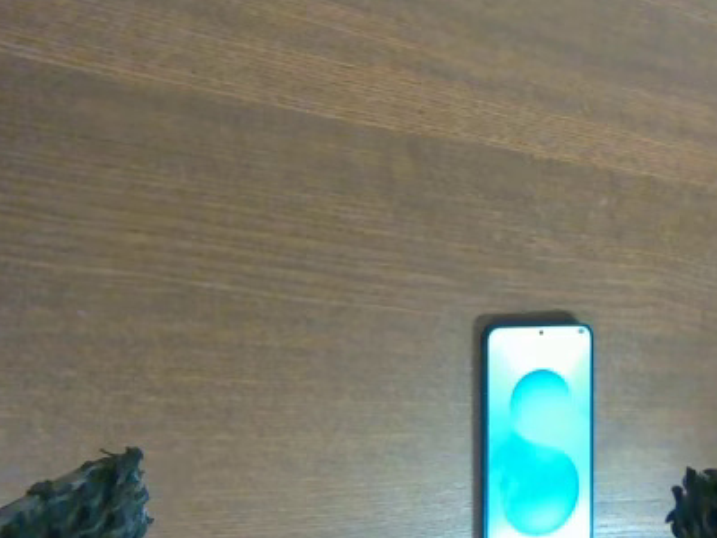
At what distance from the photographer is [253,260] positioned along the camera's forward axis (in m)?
0.322

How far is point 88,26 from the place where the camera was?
0.310m

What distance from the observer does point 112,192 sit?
0.308 meters

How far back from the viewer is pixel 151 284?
12.21 inches

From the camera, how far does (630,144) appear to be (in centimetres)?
38.3

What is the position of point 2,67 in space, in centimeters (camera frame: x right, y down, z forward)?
(-16.9, -9.6, 30.1)

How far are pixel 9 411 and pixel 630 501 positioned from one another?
367 mm

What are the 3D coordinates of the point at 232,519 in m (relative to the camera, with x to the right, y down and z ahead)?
(-0.066, 0.133, 0.312)

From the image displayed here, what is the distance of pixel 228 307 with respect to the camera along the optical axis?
31.8 centimetres

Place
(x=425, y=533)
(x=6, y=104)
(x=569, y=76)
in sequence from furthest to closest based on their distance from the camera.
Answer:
(x=569, y=76) → (x=425, y=533) → (x=6, y=104)

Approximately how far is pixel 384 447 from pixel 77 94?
0.804ft

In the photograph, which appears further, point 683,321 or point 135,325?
point 683,321

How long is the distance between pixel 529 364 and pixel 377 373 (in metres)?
0.094

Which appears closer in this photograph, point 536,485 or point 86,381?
point 86,381

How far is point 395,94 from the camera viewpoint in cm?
34.6

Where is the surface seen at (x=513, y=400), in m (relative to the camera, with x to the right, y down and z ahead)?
(0.094, 0.080, 0.342)

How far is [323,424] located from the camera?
326mm

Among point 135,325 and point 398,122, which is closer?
point 135,325

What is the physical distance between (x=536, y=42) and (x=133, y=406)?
0.321m

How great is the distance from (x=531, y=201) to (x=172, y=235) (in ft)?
0.698

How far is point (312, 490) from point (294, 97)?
21.8 centimetres

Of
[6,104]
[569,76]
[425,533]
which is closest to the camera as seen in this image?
[6,104]

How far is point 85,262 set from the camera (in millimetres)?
304
